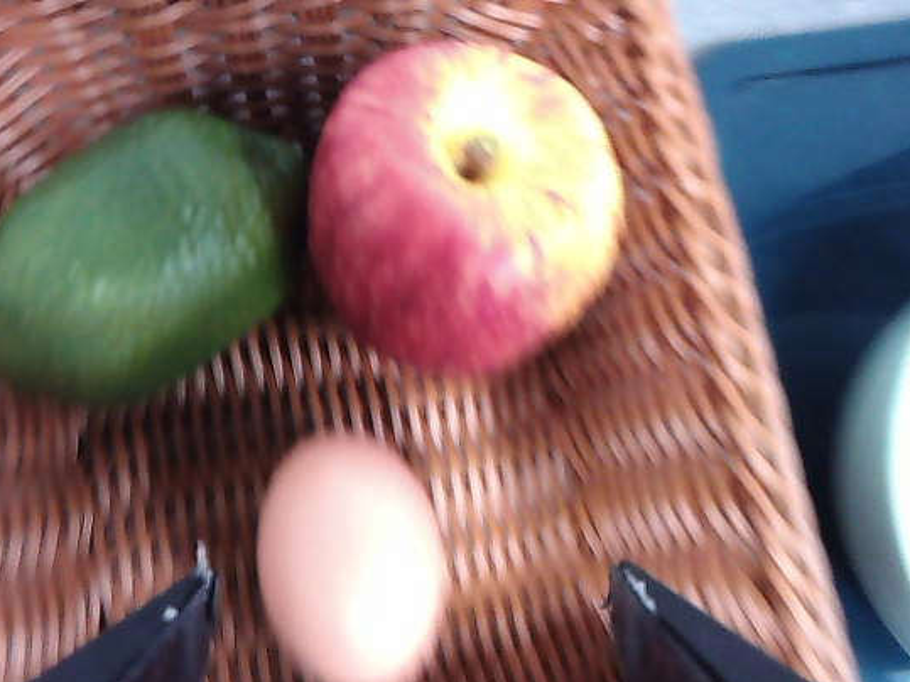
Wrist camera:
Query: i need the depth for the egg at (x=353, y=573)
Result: 171mm
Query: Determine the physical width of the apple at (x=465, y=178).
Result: 66mm
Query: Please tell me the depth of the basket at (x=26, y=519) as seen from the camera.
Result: 182mm
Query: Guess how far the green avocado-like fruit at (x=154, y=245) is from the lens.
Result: 159mm
